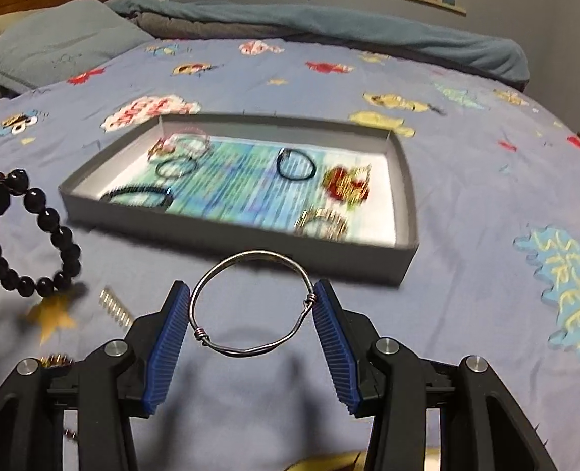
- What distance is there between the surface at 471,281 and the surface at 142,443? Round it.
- About 23 cm, straight-line.
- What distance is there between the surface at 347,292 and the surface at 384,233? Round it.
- About 7 cm, straight-line.
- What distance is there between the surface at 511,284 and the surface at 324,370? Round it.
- About 17 cm, straight-line.
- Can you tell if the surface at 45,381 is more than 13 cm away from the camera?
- no
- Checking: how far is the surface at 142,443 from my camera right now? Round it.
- Roughly 12 cm.
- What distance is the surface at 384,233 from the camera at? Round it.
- The depth is 24 cm.
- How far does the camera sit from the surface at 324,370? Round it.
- Estimated at 15 cm.
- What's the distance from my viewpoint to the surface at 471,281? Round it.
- Close to 20 cm.
